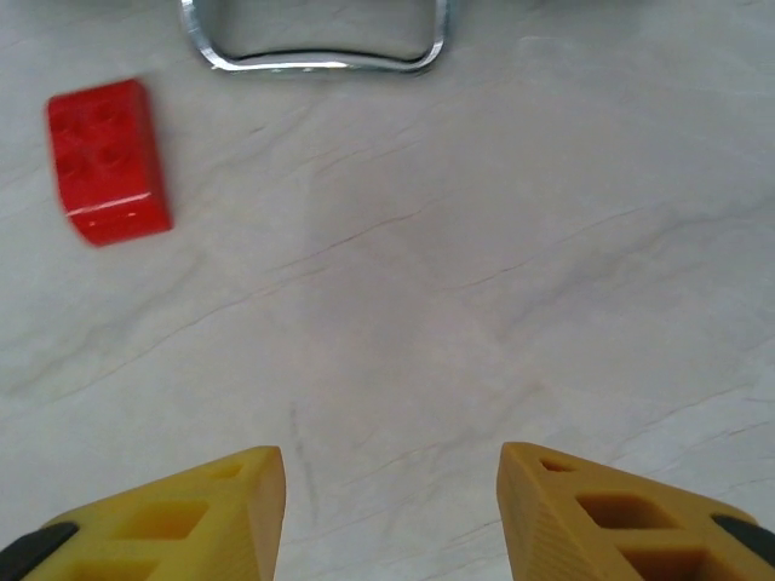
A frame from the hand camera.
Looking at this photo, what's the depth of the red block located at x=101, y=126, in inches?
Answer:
6.7 in
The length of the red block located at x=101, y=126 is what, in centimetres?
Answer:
5.7 cm
